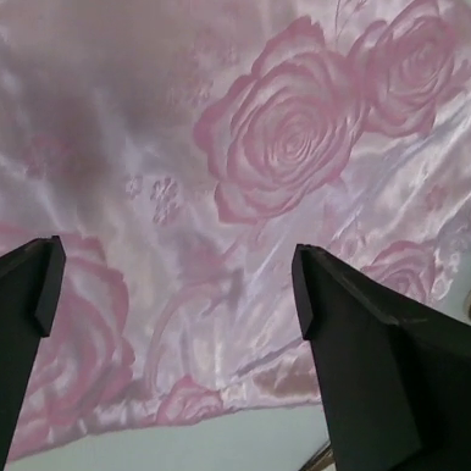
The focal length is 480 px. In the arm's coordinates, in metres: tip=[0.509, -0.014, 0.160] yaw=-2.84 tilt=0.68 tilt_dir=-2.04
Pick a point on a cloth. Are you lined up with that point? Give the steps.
Cloth: pixel (189, 88)
Spot straight below the gripper: (63, 142)
Error right in the picture: about 0.074 m
Error up in the picture: about 0.023 m
Picture right, in the arm's axes = (cos(yaw), sin(yaw)) = (cos(-2.84), sin(-2.84)) = (-0.955, -0.297)
Picture up, in the arm's axes = (-sin(yaw), cos(yaw)) = (0.297, -0.955)
Move = error right * picture right + error up * picture up = 0.074 * (-0.955, -0.297) + 0.023 * (0.297, -0.955) = (-0.064, -0.044) m
Goal = tip + move = (0.509, -0.014) + (-0.064, -0.044) = (0.445, -0.058) m
Length of the move = sqrt((-0.064)^2 + (-0.044)^2) = 0.078 m
Lined up (within 0.02 m)? 0.078 >= 0.02, so no
